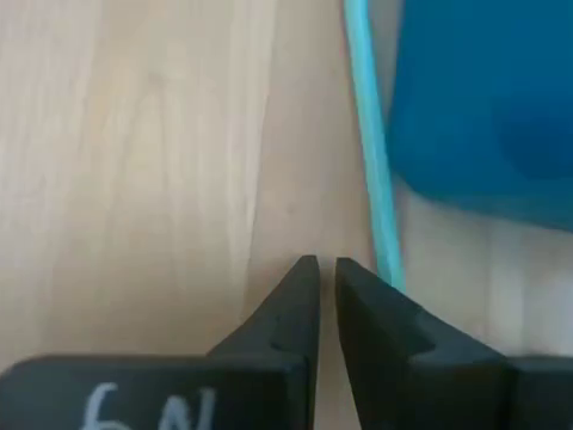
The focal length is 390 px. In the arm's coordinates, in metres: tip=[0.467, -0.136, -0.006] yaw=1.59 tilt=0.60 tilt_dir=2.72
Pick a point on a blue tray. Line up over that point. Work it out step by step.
Blue tray: pixel (521, 108)
Spot straight below the gripper: (318, 277)
Error right in the picture ~ 0.023 m
Error up in the picture ~ 0.032 m
Picture right, in the arm's axes = (cos(yaw), sin(yaw)) = (cos(1.59), sin(1.59)) = (-0.019, 1.000)
Picture up, in the arm's axes = (-sin(yaw), cos(yaw)) = (-1.000, -0.019)
Move = error right * picture right + error up * picture up = 0.023 * (-0.019, 1.000) + 0.032 * (-1.000, -0.019) = (-0.032, 0.022) m
Goal = tip + move = (0.467, -0.136) + (-0.032, 0.022) = (0.435, -0.114) m
Distance to move = sqrt((-0.032)**2 + 0.022**2) = 0.039 m
Lined up before the move (within 0.02 m)? 0.039 >= 0.02, so no
